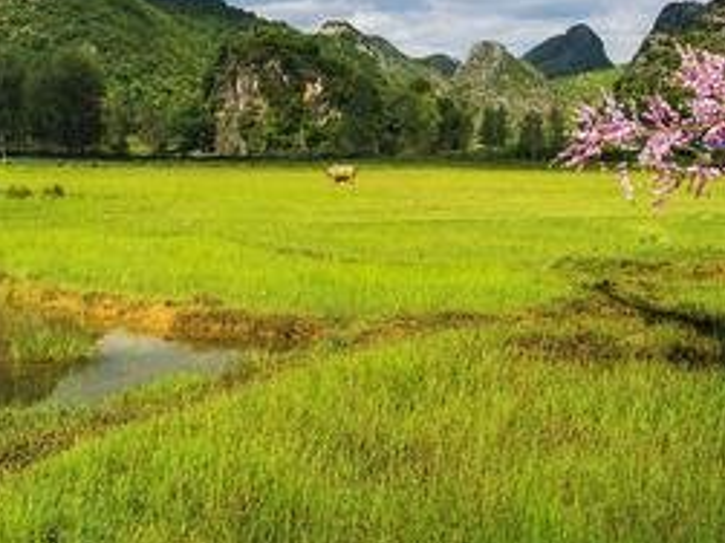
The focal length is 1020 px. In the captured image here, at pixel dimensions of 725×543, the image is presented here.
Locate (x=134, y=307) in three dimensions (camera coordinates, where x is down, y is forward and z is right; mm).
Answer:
(774, 22548, -5049)

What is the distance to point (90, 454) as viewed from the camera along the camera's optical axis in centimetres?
1036

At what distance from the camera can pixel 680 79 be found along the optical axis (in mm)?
14736

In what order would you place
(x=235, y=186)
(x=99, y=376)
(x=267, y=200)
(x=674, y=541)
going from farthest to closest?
1. (x=235, y=186)
2. (x=267, y=200)
3. (x=99, y=376)
4. (x=674, y=541)

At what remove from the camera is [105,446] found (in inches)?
421

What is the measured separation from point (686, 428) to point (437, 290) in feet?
40.7

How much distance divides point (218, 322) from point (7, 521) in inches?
524

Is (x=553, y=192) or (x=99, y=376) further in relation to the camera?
(x=553, y=192)

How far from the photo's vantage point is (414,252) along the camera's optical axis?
29861 mm

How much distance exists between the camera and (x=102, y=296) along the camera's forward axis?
23265mm

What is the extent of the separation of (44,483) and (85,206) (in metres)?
36.4

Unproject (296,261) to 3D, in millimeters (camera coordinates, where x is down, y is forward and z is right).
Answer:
(-303, 27492, -1800)

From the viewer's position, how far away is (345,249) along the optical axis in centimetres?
3060

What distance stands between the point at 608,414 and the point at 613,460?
191 centimetres

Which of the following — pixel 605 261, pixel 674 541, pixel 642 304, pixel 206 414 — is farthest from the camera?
pixel 605 261

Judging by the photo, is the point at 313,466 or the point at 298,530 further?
the point at 313,466

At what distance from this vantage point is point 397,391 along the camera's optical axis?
13010mm

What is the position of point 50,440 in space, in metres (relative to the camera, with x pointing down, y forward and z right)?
(2.00, 12.29, -3.73)

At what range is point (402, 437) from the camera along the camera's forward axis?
10.7 meters

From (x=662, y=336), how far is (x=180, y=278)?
1186 cm

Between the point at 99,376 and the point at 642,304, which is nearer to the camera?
the point at 99,376

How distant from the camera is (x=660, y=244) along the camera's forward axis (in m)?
31.0

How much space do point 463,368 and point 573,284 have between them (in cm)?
1075
